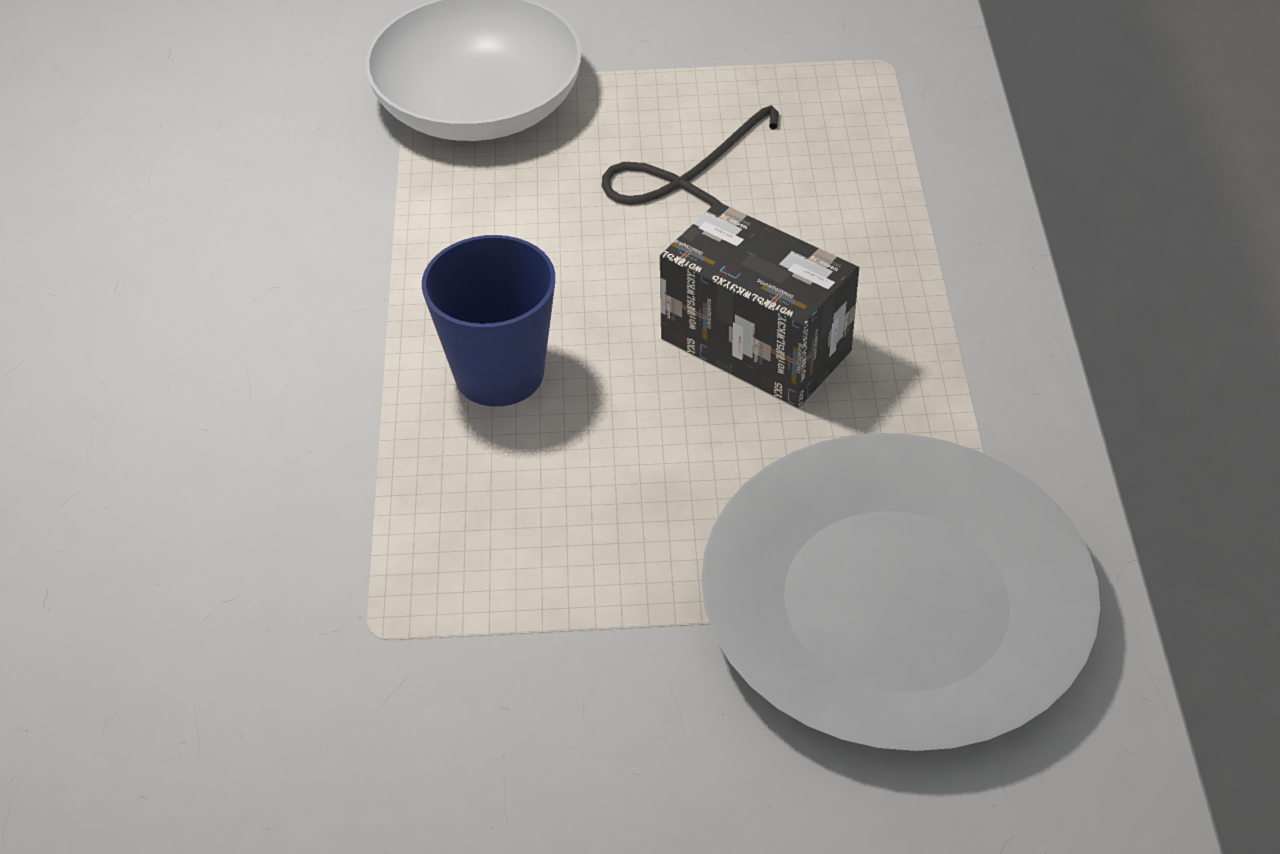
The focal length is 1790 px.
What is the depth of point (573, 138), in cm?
139.9
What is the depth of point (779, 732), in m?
1.033
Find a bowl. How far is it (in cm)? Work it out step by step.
Position in the image: (474, 66)
Endpoints: (366, 70), (578, 70)
Apparent span = 578 − 366 = 212 px
Real span ≈ 16.6 cm
Depth = focal length × real span ÷ apparent span = 1790 × 16.6 ÷ 212 = 140.2 cm
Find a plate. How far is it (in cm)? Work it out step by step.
Position in the image: (900, 591)
Endpoints: (702, 571), (1099, 611)
Apparent span = √((1099 − 702)² + (611 − 571)²) = 399 px
Real span ≈ 23.7 cm
Depth = focal length × real span ÷ apparent span = 1790 × 23.7 ÷ 399 = 106.3 cm
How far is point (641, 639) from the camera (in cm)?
107.9
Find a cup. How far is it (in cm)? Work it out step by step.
Position in the image: (490, 296)
Endpoints: (473, 401), (494, 235)
Apparent span = √((494 − 473)² + (401 − 235)²) = 167 px
Real span ≈ 11.2 cm
Depth = focal length × real span ÷ apparent span = 1790 × 11.2 ÷ 167 = 120.0 cm
